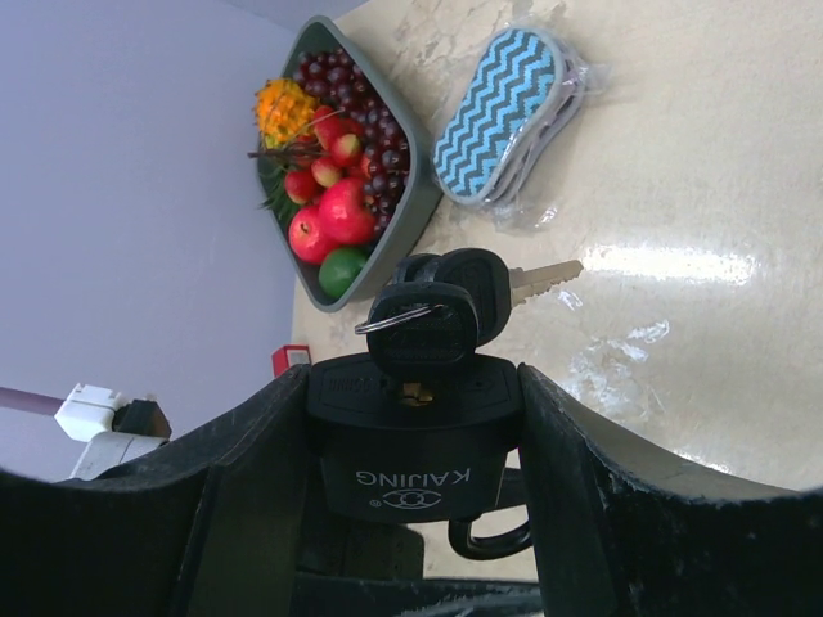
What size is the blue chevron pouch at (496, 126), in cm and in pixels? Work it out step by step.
Actual span ≈ 15.4 cm
Opposite edges: (446, 195), (559, 41)
Span in the image = √((559 - 446)² + (195 - 41)²) = 191 px
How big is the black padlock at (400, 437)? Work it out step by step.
Actual span ≈ 5.4 cm
Opposite edges: (308, 437), (518, 439)
Span in the image = √((518 - 308)² + (439 - 437)²) = 210 px
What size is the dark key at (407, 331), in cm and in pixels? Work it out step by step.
Actual span ≈ 2.5 cm
Opposite edges: (369, 331), (476, 331)
Span in the image = 476 - 369 = 107 px
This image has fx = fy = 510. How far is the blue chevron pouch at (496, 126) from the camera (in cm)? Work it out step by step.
Depth = focal length · actual span / span in the image = 510 · 15.4 / 191 = 41.1 cm
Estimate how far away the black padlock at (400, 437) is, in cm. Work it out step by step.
Depth = focal length · actual span / span in the image = 510 · 5.4 / 210 = 13.1 cm
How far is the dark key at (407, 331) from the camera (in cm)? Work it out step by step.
Depth = focal length · actual span / span in the image = 510 · 2.5 / 107 = 11.9 cm
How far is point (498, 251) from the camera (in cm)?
49.2
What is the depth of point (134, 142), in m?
0.661
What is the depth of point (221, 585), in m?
0.079
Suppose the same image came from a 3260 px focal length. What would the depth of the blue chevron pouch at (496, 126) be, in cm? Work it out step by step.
Depth = focal length · actual span / span in the image = 3260 · 15.4 / 191 = 262.8 cm
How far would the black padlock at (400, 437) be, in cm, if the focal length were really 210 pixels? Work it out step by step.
Depth = focal length · actual span / span in the image = 210 · 5.4 / 210 = 5.4 cm
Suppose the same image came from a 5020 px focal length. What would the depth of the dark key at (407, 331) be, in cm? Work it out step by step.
Depth = focal length · actual span / span in the image = 5020 · 2.5 / 107 = 117.3 cm
